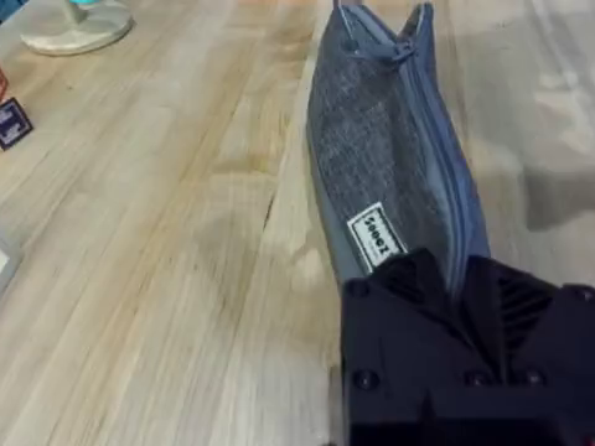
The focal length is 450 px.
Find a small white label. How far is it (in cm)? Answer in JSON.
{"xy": [374, 234], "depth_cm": 21.3}
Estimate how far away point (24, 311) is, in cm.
24.3
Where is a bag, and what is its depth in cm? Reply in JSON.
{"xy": [396, 193], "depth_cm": 21.0}
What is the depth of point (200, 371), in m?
0.222
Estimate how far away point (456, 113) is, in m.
0.357
